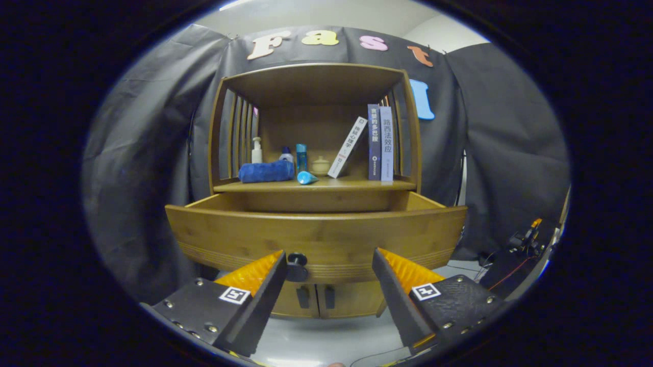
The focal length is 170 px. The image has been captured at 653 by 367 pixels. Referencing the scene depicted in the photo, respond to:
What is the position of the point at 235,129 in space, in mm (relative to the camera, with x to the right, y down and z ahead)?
(-334, -246, 486)

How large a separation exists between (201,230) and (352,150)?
0.51 m

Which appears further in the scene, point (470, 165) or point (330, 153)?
point (470, 165)

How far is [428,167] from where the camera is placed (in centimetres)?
77.6

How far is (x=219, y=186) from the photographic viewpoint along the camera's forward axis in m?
0.38

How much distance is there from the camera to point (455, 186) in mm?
876

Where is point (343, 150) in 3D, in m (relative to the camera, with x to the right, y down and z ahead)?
(0.044, -0.150, 0.535)

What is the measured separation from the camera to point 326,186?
0.38 m

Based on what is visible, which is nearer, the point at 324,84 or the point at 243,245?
the point at 243,245

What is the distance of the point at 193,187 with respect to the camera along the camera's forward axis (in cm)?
59.9

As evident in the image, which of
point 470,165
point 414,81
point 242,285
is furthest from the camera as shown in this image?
point 470,165

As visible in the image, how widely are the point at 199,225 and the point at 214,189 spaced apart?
22.7 cm

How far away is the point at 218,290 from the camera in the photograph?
0.06 meters

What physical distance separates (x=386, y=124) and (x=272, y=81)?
0.39m

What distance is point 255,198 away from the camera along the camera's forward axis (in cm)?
45.5

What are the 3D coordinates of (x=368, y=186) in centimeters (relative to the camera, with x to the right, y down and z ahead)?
(8.8, -0.9, 37.6)

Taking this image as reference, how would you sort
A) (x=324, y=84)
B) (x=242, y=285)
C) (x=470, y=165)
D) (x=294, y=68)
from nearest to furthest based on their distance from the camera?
1. (x=242, y=285)
2. (x=294, y=68)
3. (x=324, y=84)
4. (x=470, y=165)

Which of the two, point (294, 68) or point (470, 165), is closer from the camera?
point (294, 68)

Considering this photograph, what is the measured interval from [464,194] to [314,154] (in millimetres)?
1071

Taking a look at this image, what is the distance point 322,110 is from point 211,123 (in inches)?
19.22

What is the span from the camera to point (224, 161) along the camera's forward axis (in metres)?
0.68

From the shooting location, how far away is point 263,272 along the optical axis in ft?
0.34

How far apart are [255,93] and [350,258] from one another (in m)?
0.65
